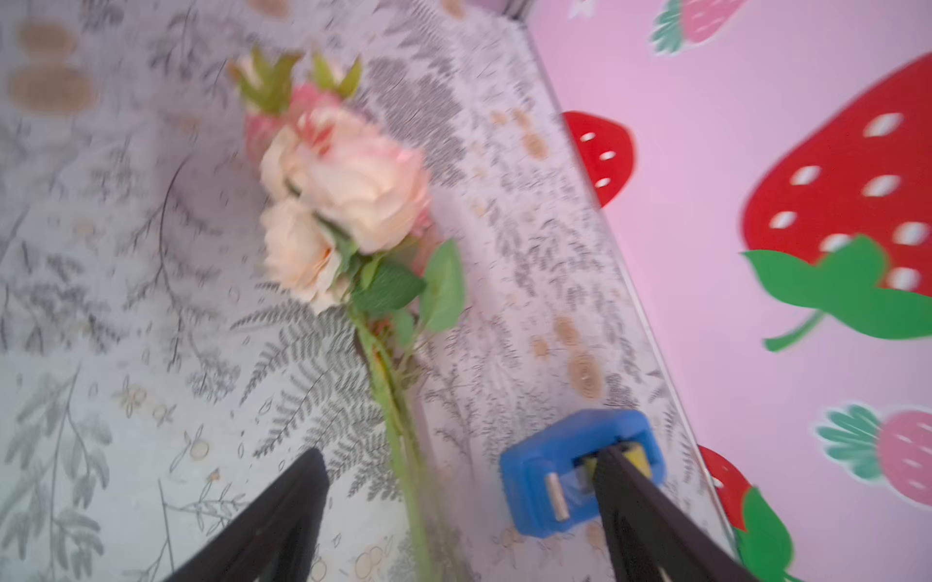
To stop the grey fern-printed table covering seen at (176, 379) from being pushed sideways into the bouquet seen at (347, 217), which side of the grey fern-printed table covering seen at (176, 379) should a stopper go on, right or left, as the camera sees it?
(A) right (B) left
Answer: (A) right
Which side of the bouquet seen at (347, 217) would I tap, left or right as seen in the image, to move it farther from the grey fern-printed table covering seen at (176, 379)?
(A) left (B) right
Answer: (A) left
